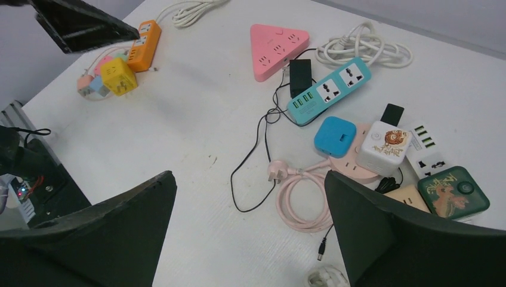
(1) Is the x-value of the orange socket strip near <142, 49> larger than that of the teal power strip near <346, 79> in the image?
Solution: no
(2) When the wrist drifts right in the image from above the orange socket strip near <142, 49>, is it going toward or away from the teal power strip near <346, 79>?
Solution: toward
